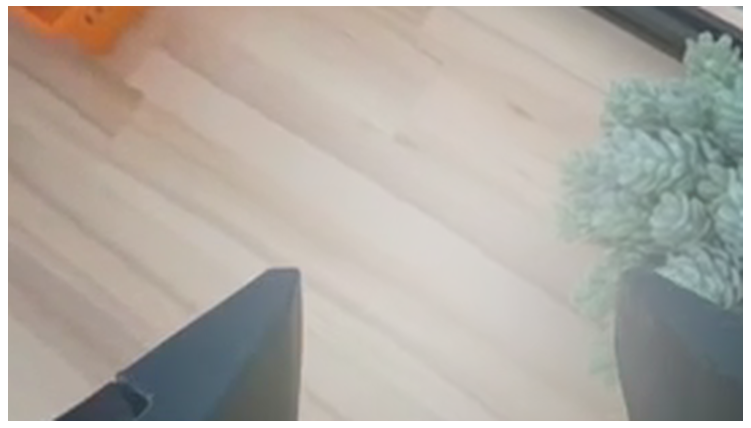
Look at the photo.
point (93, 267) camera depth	40.2 cm.
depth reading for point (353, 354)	38.7 cm.
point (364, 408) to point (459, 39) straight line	17.8 cm.
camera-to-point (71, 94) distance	42.6 cm.
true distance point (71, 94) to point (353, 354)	18.6 cm.
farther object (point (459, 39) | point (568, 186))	Point (459, 39).
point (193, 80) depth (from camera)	42.4 cm.
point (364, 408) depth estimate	38.1 cm.
